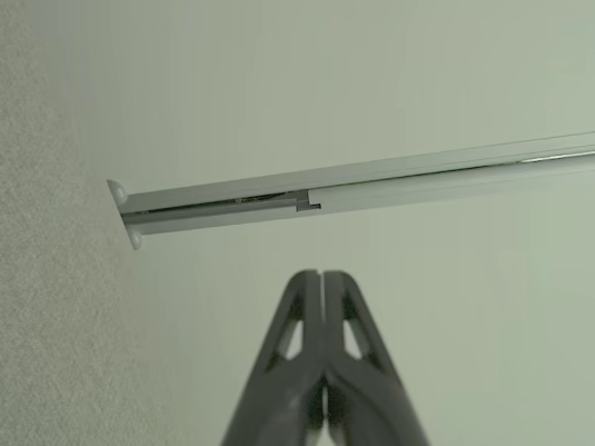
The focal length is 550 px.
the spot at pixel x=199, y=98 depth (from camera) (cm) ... 70.8
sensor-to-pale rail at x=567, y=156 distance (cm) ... 74.8
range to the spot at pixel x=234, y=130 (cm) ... 72.9
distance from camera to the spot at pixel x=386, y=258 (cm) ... 82.0
